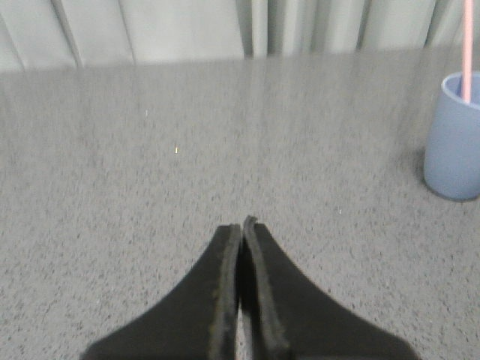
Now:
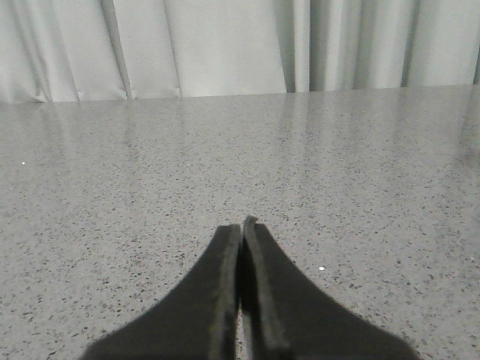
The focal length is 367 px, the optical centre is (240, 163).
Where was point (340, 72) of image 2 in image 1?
[298, 33]
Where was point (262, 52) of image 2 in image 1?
[218, 14]
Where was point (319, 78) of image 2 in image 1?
[276, 38]
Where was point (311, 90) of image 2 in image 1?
[269, 54]
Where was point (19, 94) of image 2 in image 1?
out of view
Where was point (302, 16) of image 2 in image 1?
out of view
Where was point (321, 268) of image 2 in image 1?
hidden
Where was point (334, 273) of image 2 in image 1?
hidden
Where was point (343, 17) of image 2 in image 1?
out of view
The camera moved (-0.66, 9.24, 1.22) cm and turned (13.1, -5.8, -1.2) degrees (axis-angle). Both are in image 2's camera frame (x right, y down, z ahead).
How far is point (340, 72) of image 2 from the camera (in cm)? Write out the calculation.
Same point in image 1: (298, 33)
Lens distortion: small
Without the rotation = (298, 33) rotated by (-13.1, 5.8, 1.2) degrees = (335, 122)
Shift in y = 122 - 72 = 50 px
Pixels from centre = 122 - 163 = -41 px
Depth = (focal length · move down - pixels from centre · move ahead) / shift = (367 · 9.24 - (-41) · 1.22) / 50 = (3391.08 - (-50.02)) / 50 = 3441.1 / 50 = 68.8 cm
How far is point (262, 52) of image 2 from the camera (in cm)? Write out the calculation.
Same point in image 1: (218, 14)
Lens distortion: small
Without the rotation = (218, 14) rotated by (-13.1, 5.8, 1.2) degrees = (258, 105)
Shift in y = 105 - 52 = 53 px
Pixels from centre = 105 - 163 = -58 px
Depth = (focal length · move down - pixels from centre · move ahead) / shift = (367 · 9.24 - (-58) · 1.22) / 53 = (3391.08 - (-70.76)) / 53 = 3461.84 / 53 = 65.3 cm
